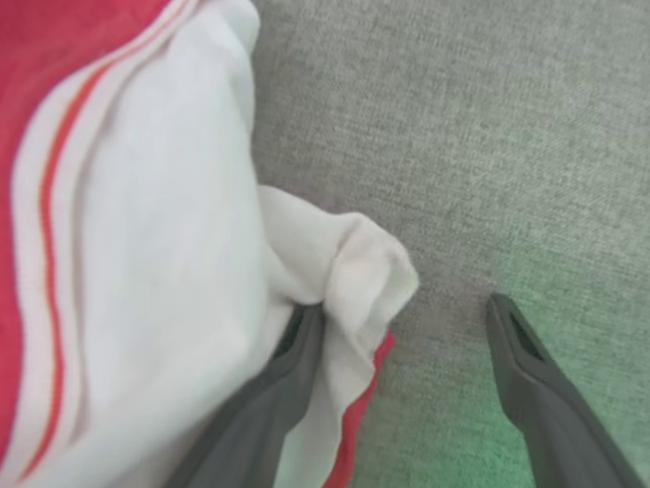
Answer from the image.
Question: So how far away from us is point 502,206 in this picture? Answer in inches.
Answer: 3.7

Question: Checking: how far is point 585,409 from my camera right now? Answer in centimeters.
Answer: 6.3

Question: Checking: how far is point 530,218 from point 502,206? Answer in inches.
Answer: 0.3

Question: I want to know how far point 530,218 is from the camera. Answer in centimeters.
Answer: 9.1

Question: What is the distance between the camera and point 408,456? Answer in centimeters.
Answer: 9.3

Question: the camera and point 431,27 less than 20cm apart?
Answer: Yes.

